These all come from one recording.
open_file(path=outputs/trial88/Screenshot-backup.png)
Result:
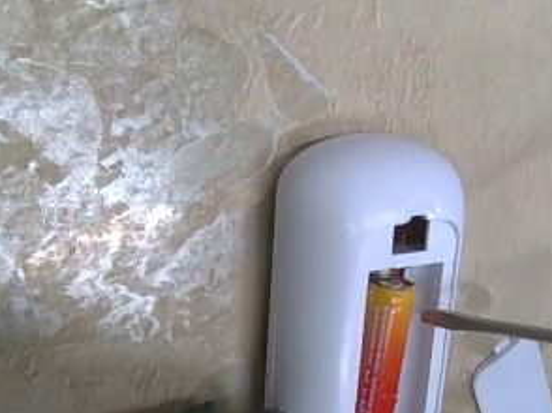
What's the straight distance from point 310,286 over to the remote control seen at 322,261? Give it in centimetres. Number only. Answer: 0.5
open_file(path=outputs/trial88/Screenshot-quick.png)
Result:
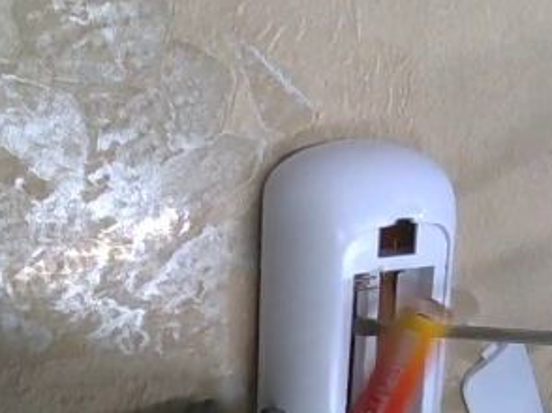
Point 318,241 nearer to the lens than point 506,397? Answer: yep
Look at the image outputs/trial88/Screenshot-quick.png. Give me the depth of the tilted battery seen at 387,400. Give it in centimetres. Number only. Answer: 14.6
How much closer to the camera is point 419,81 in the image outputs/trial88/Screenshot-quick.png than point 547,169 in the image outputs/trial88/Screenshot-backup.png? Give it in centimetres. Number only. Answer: 2.9
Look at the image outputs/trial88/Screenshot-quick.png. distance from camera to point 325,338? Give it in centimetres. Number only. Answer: 14.1
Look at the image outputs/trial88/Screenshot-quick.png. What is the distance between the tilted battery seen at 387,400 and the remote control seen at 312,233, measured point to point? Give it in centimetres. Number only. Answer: 3.8
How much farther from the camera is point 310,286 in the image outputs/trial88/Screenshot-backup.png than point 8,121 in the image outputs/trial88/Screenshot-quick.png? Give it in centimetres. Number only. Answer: 2.2
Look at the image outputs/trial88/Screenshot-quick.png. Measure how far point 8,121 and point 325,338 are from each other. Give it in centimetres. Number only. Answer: 6.9
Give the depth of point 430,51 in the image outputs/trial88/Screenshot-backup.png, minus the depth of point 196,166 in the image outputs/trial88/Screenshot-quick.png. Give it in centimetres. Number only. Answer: 2.9
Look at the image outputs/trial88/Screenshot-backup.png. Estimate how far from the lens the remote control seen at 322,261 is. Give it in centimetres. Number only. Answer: 13.9
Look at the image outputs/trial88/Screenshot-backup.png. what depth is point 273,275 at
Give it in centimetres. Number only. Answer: 14.8
